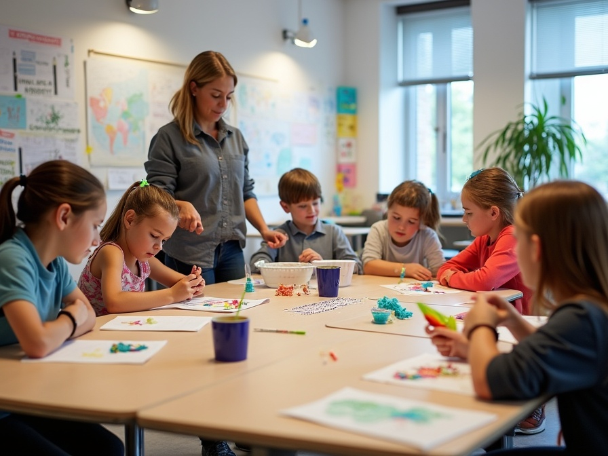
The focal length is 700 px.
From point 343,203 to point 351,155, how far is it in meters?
0.48

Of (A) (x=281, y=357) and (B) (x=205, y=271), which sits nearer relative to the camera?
(A) (x=281, y=357)

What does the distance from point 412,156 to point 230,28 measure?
8.25 feet

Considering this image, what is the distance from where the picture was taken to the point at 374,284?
2.73 metres

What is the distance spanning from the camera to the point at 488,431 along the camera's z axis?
104 cm

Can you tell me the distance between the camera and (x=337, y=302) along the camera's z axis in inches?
88.1

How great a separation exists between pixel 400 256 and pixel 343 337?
1.51 m

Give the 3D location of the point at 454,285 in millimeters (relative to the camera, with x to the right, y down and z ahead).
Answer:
(559, 212, 2578)

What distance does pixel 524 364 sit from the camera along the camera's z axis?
3.89ft

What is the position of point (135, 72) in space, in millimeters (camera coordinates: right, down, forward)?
(-1141, -1054, 4749)

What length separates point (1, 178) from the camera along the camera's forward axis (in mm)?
3961

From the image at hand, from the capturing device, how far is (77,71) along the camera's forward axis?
14.3ft

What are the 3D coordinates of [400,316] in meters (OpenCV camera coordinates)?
(0.27, 0.25, 1.97)

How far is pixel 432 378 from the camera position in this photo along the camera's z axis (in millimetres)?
1314

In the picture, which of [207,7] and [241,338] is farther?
[207,7]

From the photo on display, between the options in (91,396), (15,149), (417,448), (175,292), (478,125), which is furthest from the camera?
(478,125)

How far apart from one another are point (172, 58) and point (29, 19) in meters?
1.16

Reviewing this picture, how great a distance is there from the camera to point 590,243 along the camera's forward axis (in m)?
1.28

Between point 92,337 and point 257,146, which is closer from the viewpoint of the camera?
point 92,337

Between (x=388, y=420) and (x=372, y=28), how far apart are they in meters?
6.16

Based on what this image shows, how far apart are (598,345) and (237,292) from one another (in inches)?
57.6

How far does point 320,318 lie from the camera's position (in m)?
1.95

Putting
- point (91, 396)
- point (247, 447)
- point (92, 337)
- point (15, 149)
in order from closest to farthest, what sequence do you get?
point (91, 396) → point (92, 337) → point (247, 447) → point (15, 149)
